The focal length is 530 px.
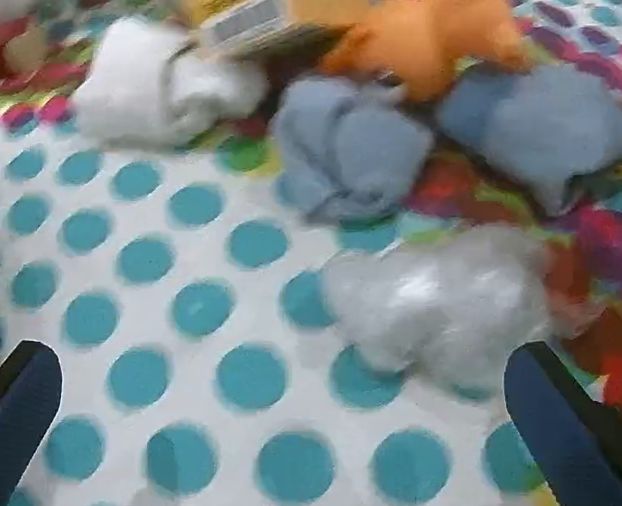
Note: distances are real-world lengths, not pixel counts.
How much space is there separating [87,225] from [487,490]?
187mm

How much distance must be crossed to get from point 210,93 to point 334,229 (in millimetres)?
75

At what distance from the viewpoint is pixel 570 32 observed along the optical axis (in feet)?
0.883

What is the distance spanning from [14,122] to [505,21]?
0.260m

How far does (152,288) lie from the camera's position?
0.643 feet

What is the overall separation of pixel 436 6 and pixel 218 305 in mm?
139

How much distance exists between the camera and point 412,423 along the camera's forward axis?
0.160 m

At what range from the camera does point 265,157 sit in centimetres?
23.0

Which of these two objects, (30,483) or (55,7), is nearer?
(30,483)

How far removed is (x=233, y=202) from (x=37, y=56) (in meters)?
0.187

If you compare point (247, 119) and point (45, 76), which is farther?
point (45, 76)

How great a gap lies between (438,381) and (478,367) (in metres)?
0.020

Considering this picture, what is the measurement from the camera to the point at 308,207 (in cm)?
20.0

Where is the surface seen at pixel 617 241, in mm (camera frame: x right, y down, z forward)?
(124, -1, 189)

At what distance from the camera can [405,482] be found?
150mm

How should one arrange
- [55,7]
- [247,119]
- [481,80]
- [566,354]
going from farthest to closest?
[55,7] → [247,119] → [481,80] → [566,354]

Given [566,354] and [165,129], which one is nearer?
[566,354]

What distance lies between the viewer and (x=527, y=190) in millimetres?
207

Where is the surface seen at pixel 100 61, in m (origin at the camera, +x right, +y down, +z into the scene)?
(-0.098, -0.088, 0.221)

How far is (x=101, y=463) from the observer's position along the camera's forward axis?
15.8cm

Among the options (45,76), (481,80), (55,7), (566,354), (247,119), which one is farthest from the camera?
(55,7)

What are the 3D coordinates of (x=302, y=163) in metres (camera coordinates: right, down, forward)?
(-0.003, -0.033, 0.194)

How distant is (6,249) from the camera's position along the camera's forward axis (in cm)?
21.1
